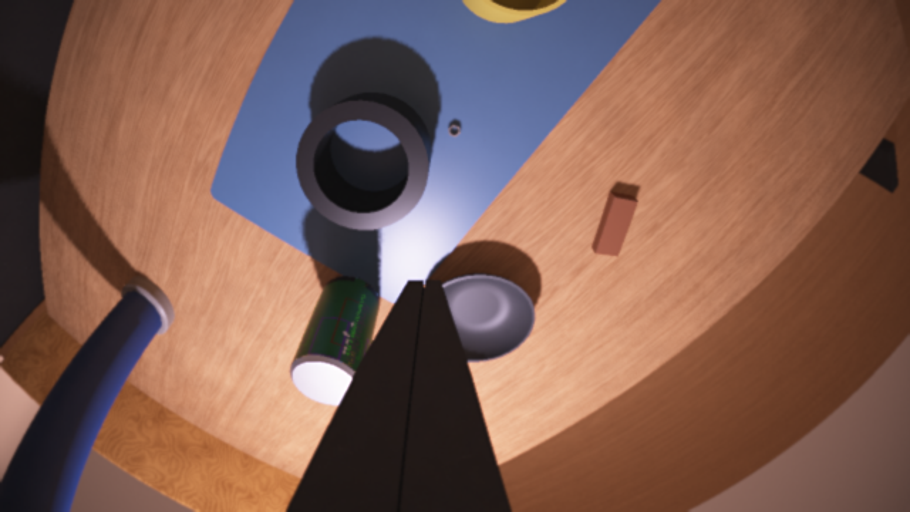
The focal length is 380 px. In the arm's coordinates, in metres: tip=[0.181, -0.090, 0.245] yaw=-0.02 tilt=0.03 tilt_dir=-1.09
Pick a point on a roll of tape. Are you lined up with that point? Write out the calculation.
Roll of tape: at (346, 195)
Going straight down, the gripper lands at: (438, 153)
Offset right in the image ≈ -0.079 m
Offset up in the image ≈ -0.030 m
Image right, in the arm's axes = (cos(yaw), sin(yaw)) = (cos(-0.02), sin(-0.02)) = (1.000, -0.020)
Image up, in the arm's axes = (-sin(yaw), cos(yaw)) = (0.020, 1.000)
Move = offset right × image right + offset up × image up = -0.079 × (1.000, -0.020) + (-0.030) × (0.020, 1.000) = (-0.080, -0.028) m
Target = tip + move = (0.181, -0.090) + (-0.080, -0.028) = (0.101, -0.118) m
Length of the move = √((-0.080)² + (-0.028)²) = 0.085 m
Lined up (within 0.02 m)? 0.085 ≥ 0.02, so no
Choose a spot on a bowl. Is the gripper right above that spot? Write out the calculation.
Bowl: at (489, 315)
Going straight down, the gripper lands at: (438, 153)
Offset right in the image ≈ 0.057 m
Offset up in the image ≈ -0.180 m
Image right, in the arm's axes = (cos(yaw), sin(yaw)) = (cos(-0.02), sin(-0.02)) = (1.000, -0.020)
Image up, in the arm's axes = (-sin(yaw), cos(yaw)) = (0.020, 1.000)
Move = offset right × image right + offset up × image up = 0.057 × (1.000, -0.020) + (-0.180) × (0.020, 1.000) = (0.053, -0.181) m
Target = tip + move = (0.181, -0.090) + (0.053, -0.181) = (0.234, -0.271) m
Length of the move = √(0.053² + (-0.181)²) = 0.189 m
Lined up (within 0.02 m)? 0.189 ≥ 0.02, so no
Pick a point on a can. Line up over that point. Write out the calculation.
Can: at (336, 339)
Going straight down, the gripper lands at: (438, 153)
Offset right in the image ≈ -0.085 m
Offset up in the image ≈ -0.130 m
Image right, in the arm's axes = (cos(yaw), sin(yaw)) = (cos(-0.02), sin(-0.02)) = (1.000, -0.020)
Image up, in the arm's axes = (-sin(yaw), cos(yaw)) = (0.020, 1.000)
Move = offset right × image right + offset up × image up = -0.085 × (1.000, -0.020) + (-0.130) × (0.020, 1.000) = (-0.088, -0.128) m
Target = tip + move = (0.181, -0.090) + (-0.088, -0.128) = (0.093, -0.218) m
Length of the move = √((-0.088)² + (-0.128)²) = 0.155 m
Lined up to begin with (within 0.02 m)? 0.155 ≥ 0.02, so no
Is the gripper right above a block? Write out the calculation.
Block: at (614, 224)
Going straight down, the gripper lands at: (438, 153)
Offset right in the image ≈ 0.170 m
Offset up in the image ≈ -0.058 m
Image right, in the arm's axes = (cos(yaw), sin(yaw)) = (cos(-0.02), sin(-0.02)) = (1.000, -0.020)
Image up, in the arm's axes = (-sin(yaw), cos(yaw)) = (0.020, 1.000)
Move = offset right × image right + offset up × image up = 0.170 × (1.000, -0.020) + (-0.058) × (0.020, 1.000) = (0.169, -0.061) m
Target = tip + move = (0.181, -0.090) + (0.169, -0.061) = (0.350, -0.151) m
Length of the move = √(0.169² + (-0.061)²) = 0.180 m
Lined up (within 0.02 m)? 0.180 ≥ 0.02, so no
